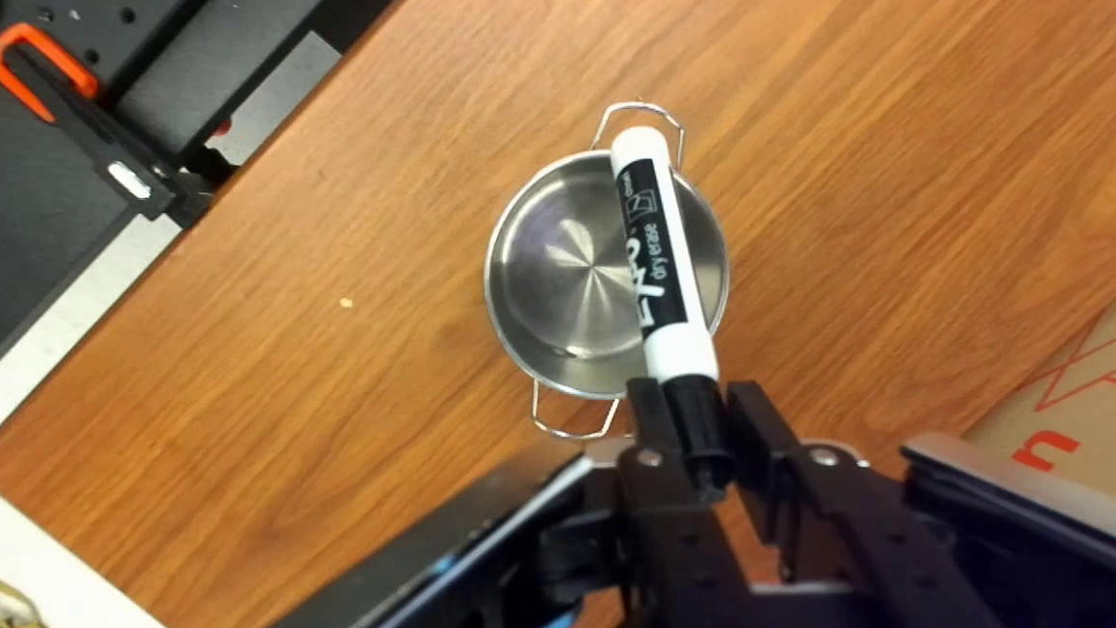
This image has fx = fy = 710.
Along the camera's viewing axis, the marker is 17.2 centimeters out.
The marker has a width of 1.7 centimeters.
